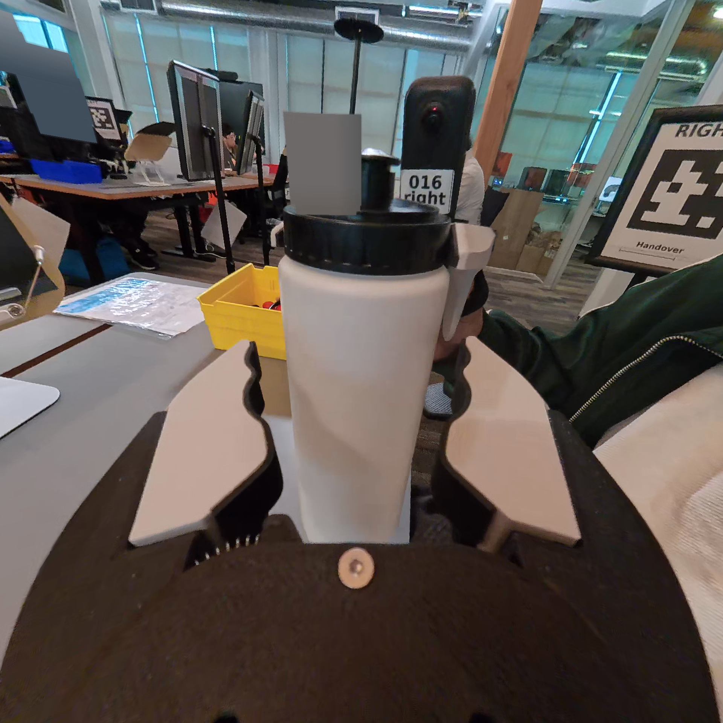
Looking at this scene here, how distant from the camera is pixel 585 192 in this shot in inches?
126.95

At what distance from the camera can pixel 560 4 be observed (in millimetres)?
2792

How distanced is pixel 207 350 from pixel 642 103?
169.03 inches

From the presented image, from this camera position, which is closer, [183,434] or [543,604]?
[543,604]

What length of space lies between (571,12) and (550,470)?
4.734 metres

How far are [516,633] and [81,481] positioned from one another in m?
0.432

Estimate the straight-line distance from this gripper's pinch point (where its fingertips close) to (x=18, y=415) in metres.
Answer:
0.492

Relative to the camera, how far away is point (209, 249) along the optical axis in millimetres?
3359

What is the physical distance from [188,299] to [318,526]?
693mm

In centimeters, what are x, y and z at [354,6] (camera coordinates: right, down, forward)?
(-9.9, -504.6, 431.7)

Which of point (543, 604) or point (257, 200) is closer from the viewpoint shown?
point (543, 604)

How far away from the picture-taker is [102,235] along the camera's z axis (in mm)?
2289

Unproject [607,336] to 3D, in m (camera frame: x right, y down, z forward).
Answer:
(0.283, -0.028, 0.349)

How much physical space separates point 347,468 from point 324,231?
0.345 ft

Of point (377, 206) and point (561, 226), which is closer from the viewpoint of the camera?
point (377, 206)

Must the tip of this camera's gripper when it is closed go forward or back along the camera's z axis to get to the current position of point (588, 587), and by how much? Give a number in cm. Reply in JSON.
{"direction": "back", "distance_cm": 9.3}

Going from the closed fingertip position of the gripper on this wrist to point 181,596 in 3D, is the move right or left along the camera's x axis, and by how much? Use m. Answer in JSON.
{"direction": "left", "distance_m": 0.026}

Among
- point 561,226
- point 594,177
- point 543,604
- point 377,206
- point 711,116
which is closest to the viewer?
point 543,604

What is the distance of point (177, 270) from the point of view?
278.7 centimetres

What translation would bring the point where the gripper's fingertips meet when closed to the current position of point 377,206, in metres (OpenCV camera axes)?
(0.007, -0.048, -0.033)

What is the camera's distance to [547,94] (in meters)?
4.915

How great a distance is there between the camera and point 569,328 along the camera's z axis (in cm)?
272.2

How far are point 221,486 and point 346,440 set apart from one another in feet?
0.246

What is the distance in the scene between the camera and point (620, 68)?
4.258 m

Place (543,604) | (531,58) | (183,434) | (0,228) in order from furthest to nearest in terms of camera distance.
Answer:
1. (531,58)
2. (0,228)
3. (183,434)
4. (543,604)

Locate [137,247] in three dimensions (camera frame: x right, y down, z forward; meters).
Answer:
(-1.968, -1.005, 2.666)

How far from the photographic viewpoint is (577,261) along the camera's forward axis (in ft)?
15.924
